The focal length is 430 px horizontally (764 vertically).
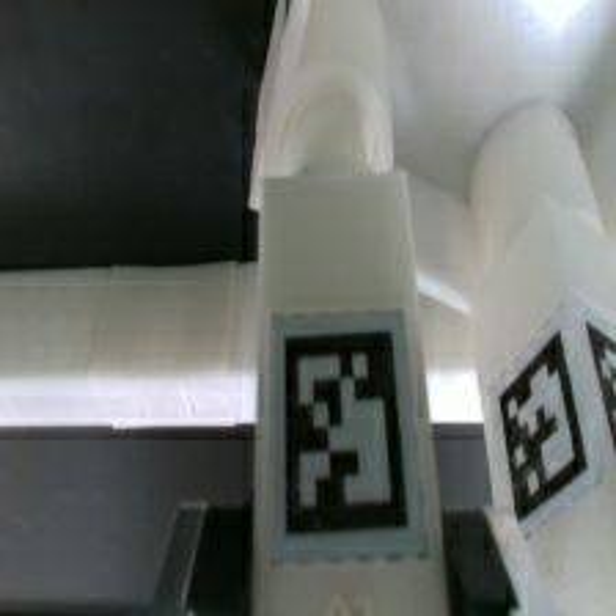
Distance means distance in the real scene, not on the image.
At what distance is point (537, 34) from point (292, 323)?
0.094 metres

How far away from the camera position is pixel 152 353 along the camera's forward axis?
0.158m

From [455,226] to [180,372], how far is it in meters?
0.099

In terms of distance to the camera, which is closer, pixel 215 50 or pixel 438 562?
pixel 438 562

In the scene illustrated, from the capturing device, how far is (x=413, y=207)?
14.1 centimetres

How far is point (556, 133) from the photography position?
0.126 metres

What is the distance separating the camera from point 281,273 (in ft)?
0.251

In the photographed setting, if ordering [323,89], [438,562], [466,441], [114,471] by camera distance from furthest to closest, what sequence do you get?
[114,471] > [466,441] > [323,89] > [438,562]

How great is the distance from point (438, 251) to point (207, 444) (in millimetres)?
154

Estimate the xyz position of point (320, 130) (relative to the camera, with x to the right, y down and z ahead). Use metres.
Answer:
(0.002, -0.020, 0.091)

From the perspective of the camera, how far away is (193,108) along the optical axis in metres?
0.141

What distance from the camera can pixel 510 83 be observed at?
5.12 inches

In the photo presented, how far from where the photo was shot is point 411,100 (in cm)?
13.4

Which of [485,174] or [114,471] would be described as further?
[114,471]

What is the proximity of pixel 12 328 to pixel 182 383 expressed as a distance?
0.223 ft

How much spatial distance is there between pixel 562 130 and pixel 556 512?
6.6 cm

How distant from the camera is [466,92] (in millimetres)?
132

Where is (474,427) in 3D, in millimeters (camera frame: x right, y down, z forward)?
(85, 37, 228)

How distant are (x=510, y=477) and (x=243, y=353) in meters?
0.090

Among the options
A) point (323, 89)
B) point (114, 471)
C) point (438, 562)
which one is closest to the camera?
point (438, 562)

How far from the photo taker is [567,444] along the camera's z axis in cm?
9.7

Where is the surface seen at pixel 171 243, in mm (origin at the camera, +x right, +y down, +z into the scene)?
(-55, -13, 170)

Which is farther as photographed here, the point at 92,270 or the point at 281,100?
the point at 92,270
